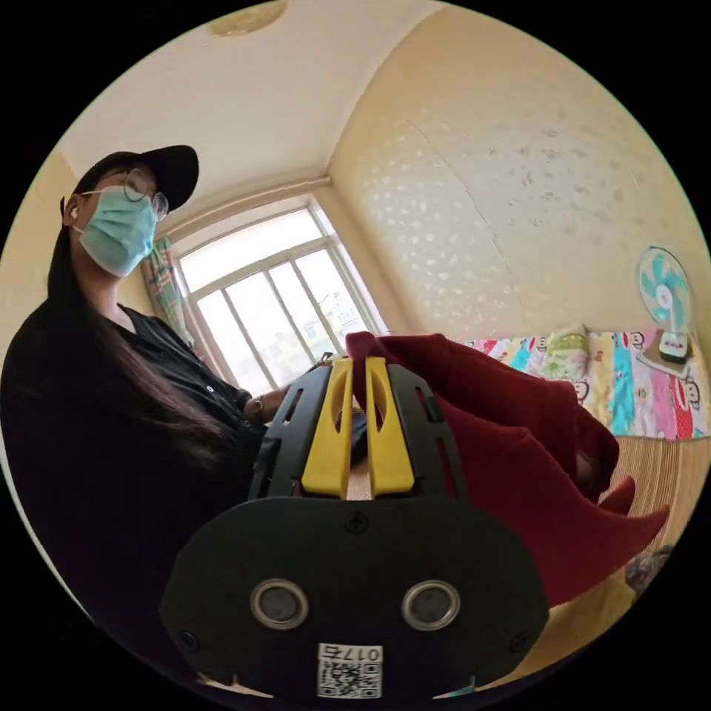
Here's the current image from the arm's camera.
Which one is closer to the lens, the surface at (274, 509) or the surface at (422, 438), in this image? the surface at (274, 509)
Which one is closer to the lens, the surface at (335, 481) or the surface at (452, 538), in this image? the surface at (452, 538)
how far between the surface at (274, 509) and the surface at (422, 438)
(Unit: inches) 2.2 inches
